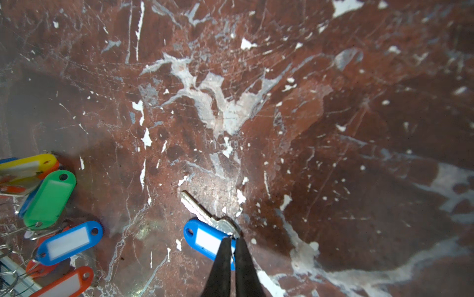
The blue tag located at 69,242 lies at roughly 14.5 cm from the camera.
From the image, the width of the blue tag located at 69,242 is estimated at 2.2 cm.
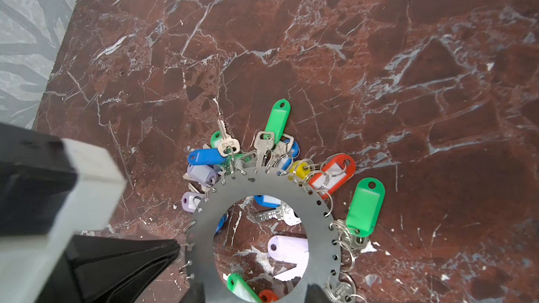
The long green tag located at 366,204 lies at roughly 19.2 cm from the camera.
